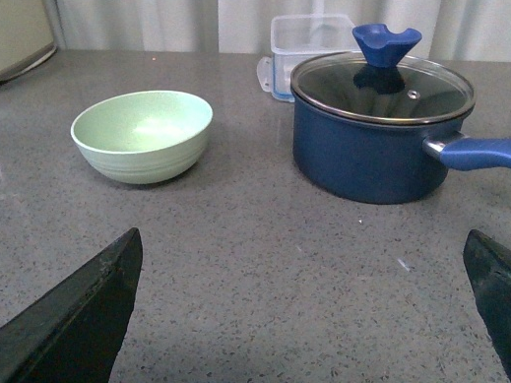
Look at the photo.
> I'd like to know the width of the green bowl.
4.8 in
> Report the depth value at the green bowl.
16.9 in
